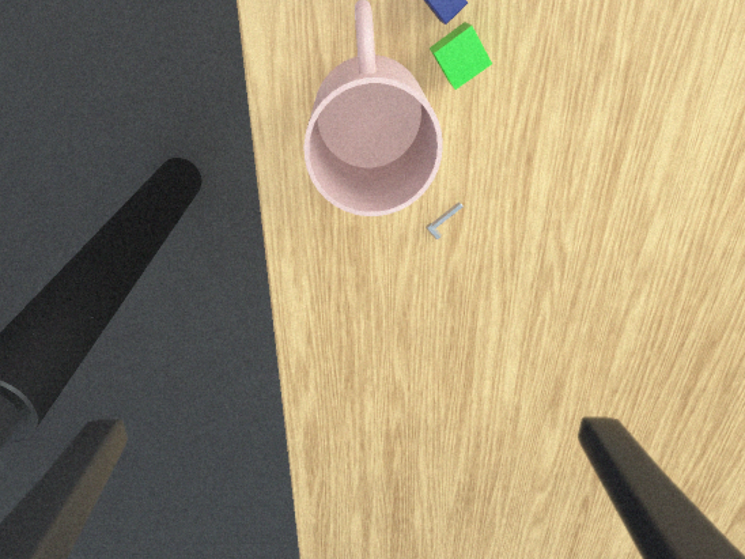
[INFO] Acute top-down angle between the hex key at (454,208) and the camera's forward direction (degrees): 52
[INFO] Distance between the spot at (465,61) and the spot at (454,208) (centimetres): 11
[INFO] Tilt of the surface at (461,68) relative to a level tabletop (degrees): 0
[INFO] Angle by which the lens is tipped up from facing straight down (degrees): 29
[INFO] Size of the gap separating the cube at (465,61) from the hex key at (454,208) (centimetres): 9
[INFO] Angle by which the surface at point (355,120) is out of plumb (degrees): 90
